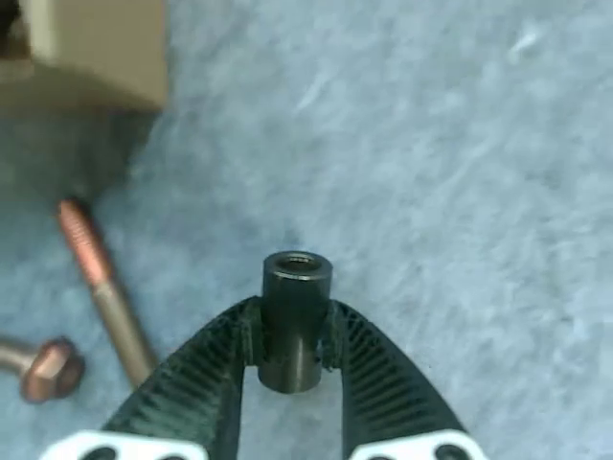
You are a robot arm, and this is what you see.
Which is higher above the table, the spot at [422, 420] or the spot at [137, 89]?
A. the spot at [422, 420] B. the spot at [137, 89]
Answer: A. the spot at [422, 420]
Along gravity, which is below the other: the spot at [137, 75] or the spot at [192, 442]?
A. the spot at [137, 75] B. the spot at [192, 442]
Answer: A. the spot at [137, 75]
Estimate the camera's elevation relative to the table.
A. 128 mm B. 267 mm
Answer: A. 128 mm
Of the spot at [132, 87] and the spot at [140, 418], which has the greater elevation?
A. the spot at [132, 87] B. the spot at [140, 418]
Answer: B. the spot at [140, 418]
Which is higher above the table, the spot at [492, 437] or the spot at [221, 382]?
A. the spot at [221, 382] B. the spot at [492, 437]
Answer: A. the spot at [221, 382]
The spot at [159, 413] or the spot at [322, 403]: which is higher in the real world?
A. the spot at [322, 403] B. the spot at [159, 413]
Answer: B. the spot at [159, 413]
